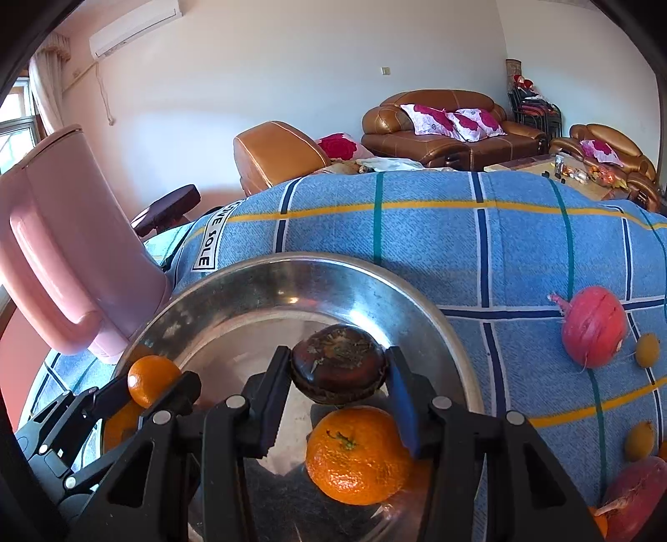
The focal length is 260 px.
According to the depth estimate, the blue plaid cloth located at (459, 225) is 16.2 cm from the camera.
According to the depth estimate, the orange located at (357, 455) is 8.2 cm from the camera.
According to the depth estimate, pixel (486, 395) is 11.4 cm from the camera.
